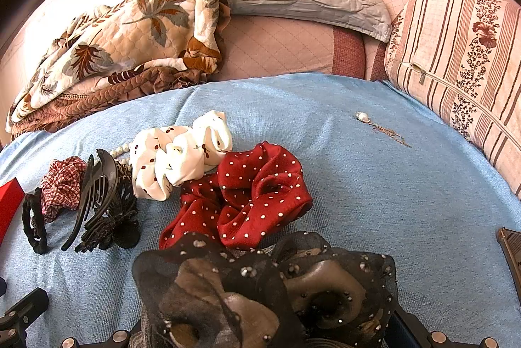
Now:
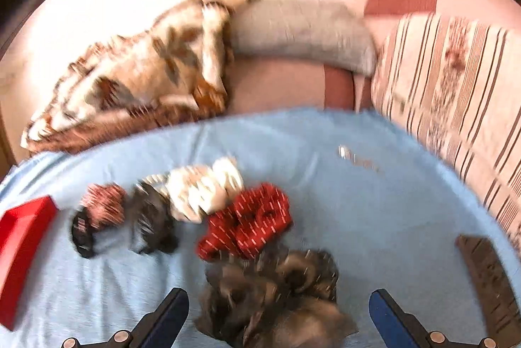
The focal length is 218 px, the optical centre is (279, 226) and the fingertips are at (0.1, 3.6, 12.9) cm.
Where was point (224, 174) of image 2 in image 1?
[204, 129]
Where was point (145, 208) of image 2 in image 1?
[98, 184]
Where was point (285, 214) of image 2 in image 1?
[298, 186]
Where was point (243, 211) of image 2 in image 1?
[230, 182]
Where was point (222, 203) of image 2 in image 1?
[199, 169]
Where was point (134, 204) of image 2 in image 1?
[88, 179]
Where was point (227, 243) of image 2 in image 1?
[201, 231]
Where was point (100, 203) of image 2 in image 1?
[54, 181]
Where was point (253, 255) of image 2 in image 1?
[242, 252]
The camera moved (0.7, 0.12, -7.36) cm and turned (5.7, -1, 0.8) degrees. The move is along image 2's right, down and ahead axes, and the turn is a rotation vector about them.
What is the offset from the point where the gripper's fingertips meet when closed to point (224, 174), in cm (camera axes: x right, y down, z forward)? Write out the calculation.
Match in image 1: (204, 129)
Lens distortion: too large to triangulate
Depth by eye ~ 20.5 cm
Right of the camera ~ -5.5 cm
Down from the camera ~ -5.1 cm
Offset = (right, down, depth) - fingertips = (-5.5, -5.1, 20.5) - (0.1, 3.6, 12.9) = (-5.6, -8.7, 7.6) cm
Between the fingers? no
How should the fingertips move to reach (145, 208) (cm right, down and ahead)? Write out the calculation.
Match in image 1: (98, 184)
Lens distortion: too large to triangulate
Depth by eye ~ 19.8 cm
Right of the camera ~ -14.2 cm
Down from the camera ~ -1.9 cm
Offset = (right, down, depth) - fingertips = (-14.2, -1.9, 19.8) - (0.1, 3.6, 12.9) = (-14.3, -5.5, 6.9) cm
Between the fingers? no
